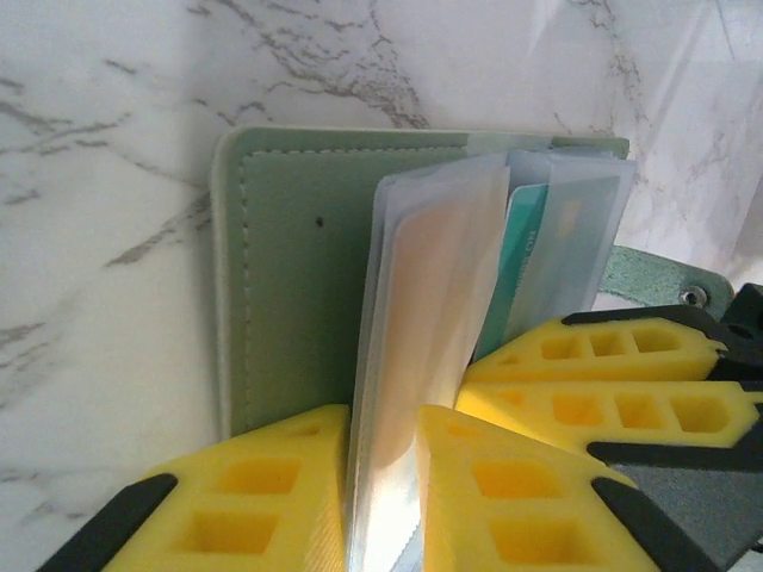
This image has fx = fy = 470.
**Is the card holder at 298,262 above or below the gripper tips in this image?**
Above

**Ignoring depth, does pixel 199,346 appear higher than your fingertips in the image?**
Yes

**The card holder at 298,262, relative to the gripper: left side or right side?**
Left

